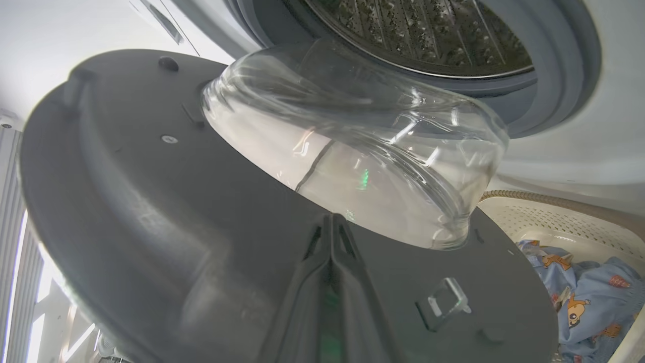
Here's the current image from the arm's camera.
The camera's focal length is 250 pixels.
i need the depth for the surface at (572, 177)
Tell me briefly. The surface at (572, 177) sits about 30.1 cm away.
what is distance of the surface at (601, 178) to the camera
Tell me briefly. It's roughly 26.1 cm from the lens.
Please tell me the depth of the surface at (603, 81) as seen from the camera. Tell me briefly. It's roughly 13.7 cm from the lens.
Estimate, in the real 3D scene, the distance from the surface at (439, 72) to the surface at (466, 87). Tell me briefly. Roughly 4.8 cm.
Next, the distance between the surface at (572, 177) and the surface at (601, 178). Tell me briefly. Around 4.0 cm.
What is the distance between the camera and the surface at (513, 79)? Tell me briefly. Estimated at 27.3 cm.
